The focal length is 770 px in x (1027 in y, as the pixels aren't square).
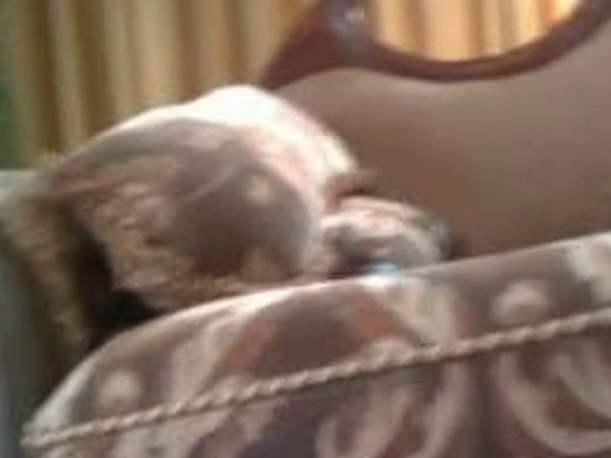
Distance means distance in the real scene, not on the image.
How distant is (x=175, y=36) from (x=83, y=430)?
187.2 centimetres

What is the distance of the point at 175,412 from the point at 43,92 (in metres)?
2.13

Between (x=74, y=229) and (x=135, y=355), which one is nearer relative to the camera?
(x=135, y=355)

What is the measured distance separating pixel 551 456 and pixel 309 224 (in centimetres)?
50.4

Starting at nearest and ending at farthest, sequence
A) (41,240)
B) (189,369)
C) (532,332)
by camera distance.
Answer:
(532,332) → (189,369) → (41,240)

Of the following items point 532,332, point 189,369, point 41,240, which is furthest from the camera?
point 41,240

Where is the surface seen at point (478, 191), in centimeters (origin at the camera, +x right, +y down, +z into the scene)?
(33.1, -5.3, 143.8)

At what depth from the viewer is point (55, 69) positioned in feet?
8.60

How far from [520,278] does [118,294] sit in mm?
488

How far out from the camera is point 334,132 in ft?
5.21

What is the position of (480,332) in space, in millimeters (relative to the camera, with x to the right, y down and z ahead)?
(147, 65, 629)

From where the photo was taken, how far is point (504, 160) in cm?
144.5

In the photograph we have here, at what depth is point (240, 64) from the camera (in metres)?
2.46

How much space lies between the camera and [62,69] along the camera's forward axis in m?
2.62

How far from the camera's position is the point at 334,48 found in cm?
168.3

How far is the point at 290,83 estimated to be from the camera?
5.551 ft

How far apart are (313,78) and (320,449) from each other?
108.8 cm

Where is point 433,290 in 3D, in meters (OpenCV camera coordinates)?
(0.114, 0.041, 0.667)

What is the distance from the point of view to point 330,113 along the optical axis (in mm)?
1614

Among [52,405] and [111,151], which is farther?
[111,151]

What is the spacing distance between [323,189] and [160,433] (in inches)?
26.82

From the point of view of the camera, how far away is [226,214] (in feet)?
2.97

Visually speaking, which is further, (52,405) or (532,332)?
(52,405)
